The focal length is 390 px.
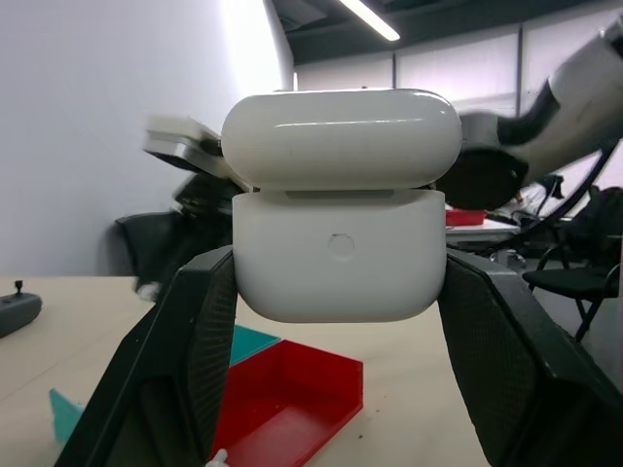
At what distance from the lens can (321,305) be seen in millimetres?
88

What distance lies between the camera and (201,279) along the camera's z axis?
0.250 feet

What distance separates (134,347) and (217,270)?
0.024 meters

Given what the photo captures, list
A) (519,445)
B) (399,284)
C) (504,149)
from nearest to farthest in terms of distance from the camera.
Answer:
1. (519,445)
2. (399,284)
3. (504,149)

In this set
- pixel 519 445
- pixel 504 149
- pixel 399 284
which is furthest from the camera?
pixel 504 149

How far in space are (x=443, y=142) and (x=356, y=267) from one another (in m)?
0.033

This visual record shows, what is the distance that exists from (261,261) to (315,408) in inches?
8.93

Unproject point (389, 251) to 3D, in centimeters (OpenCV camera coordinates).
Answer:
(1.9, 0.4, 8.6)

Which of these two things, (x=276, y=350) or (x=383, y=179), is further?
(x=276, y=350)

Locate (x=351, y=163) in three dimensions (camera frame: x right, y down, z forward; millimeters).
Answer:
(9, -15, 80)

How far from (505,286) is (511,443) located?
0.028 meters

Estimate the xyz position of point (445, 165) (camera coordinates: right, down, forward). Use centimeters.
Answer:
(2.9, -1.5, 8.0)

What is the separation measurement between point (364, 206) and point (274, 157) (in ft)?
0.079

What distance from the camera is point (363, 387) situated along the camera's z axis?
314 mm

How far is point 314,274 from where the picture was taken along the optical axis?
0.088 metres

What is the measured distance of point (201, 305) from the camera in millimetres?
68

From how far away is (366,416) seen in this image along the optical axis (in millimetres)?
273

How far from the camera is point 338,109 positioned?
0.256 feet

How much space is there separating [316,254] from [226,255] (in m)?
0.023

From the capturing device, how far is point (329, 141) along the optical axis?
0.078 metres

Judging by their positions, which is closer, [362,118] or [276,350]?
[362,118]

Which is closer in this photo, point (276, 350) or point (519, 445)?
point (519, 445)

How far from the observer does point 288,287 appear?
0.088m
